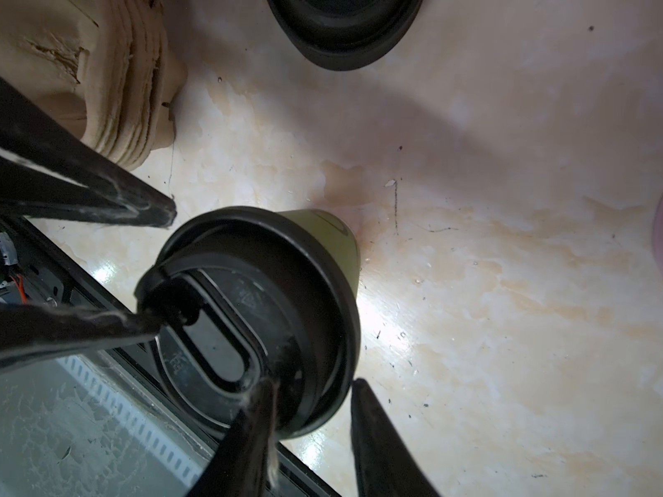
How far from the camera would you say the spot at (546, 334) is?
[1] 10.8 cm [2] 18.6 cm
2
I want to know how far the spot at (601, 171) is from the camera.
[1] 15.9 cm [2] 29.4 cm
1
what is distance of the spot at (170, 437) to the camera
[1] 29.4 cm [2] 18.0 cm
1
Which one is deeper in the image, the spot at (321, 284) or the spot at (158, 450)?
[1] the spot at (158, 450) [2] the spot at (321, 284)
1
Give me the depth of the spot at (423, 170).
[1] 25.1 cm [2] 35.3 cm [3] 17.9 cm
3
